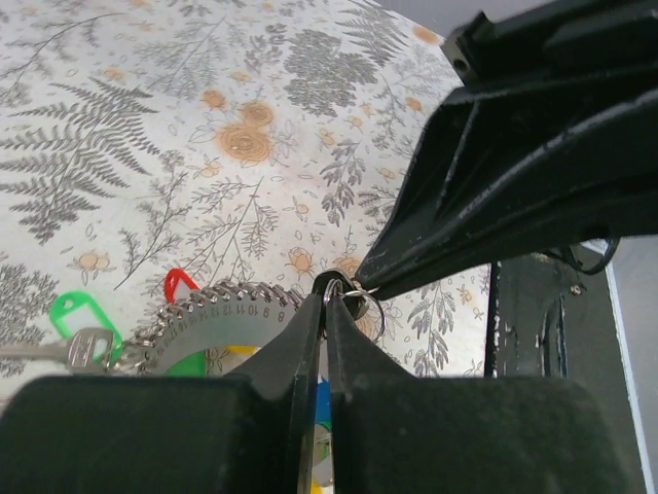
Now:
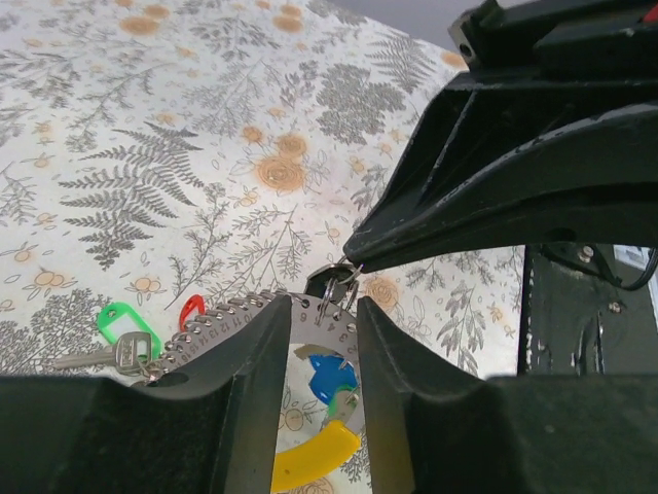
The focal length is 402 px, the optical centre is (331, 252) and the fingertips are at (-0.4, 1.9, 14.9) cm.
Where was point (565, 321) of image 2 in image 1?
[531, 304]
